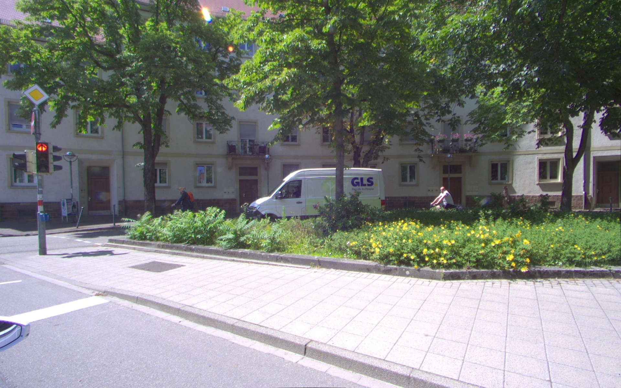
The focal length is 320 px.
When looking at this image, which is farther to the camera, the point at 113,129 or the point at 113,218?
the point at 113,129

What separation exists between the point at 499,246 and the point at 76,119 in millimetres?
23015

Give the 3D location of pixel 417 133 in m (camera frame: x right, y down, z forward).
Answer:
(6.66, -4.01, 19.78)

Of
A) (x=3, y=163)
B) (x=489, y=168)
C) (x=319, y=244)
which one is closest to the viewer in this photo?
(x=319, y=244)

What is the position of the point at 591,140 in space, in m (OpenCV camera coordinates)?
(18.54, -3.76, 20.99)

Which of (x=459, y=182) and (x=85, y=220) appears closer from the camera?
(x=85, y=220)

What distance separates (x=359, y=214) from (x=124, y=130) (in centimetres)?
1872

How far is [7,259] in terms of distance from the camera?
26.9ft

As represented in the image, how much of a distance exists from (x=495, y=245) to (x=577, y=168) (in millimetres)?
22376

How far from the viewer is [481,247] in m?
4.94

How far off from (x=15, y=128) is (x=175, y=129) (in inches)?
330

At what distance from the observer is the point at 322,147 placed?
24.2 m

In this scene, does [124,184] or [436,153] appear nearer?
[124,184]

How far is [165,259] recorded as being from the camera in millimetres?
7581

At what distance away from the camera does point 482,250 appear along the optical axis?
497 cm

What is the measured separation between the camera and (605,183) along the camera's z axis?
21.3 m

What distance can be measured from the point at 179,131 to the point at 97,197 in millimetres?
6609

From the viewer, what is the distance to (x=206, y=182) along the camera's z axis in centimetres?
2274

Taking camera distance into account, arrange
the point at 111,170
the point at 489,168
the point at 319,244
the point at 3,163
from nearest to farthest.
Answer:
1. the point at 319,244
2. the point at 3,163
3. the point at 111,170
4. the point at 489,168

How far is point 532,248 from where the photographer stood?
466cm

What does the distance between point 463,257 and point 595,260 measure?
197 cm

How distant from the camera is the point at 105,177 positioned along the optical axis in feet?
67.9

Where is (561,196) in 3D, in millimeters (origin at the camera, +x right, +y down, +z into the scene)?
(17047, -234, 21596)
